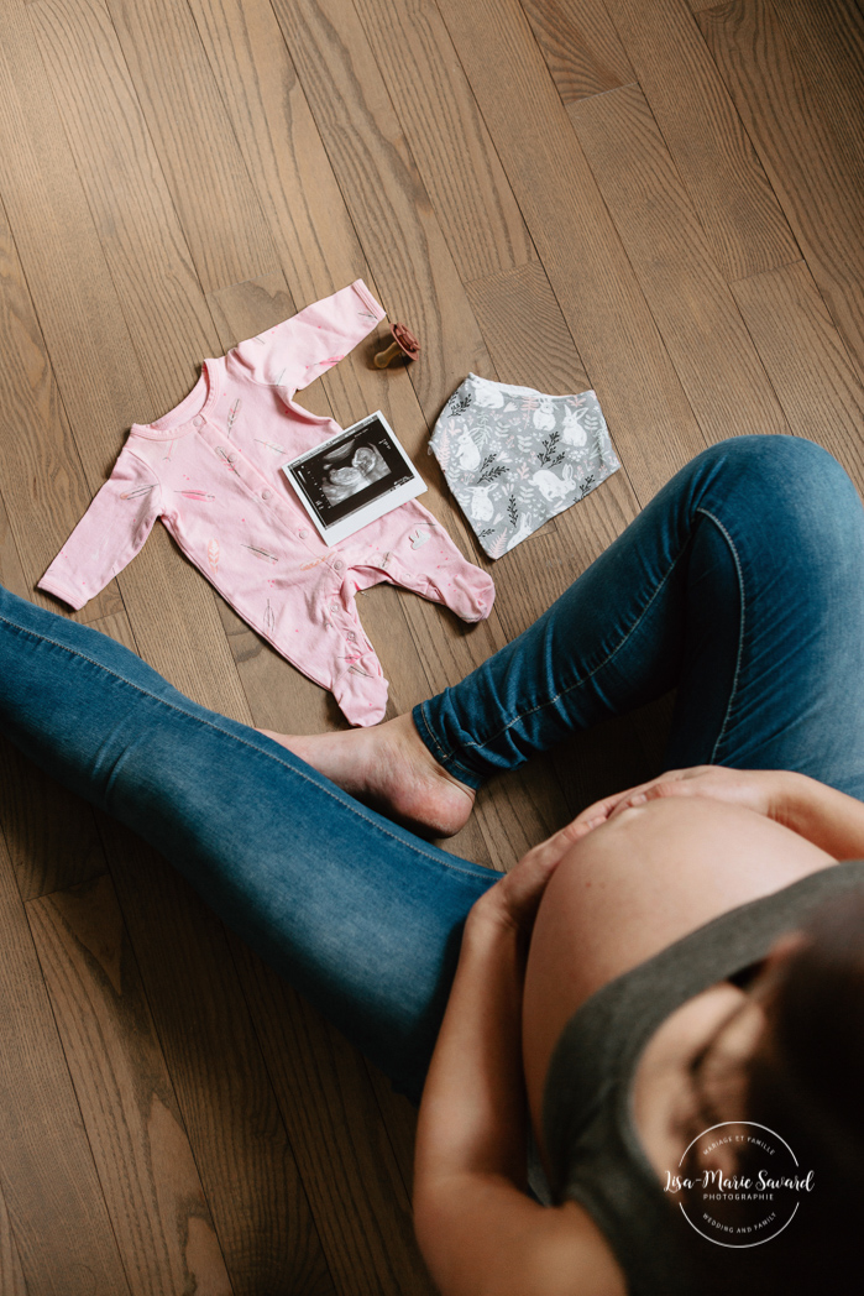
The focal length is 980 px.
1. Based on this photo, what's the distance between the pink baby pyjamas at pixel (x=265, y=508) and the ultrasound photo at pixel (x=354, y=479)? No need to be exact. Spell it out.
Ninety-seven millimetres.
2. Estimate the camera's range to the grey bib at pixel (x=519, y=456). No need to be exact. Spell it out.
One thousand twenty-two millimetres.
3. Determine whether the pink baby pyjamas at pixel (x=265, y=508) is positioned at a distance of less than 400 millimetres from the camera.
No.
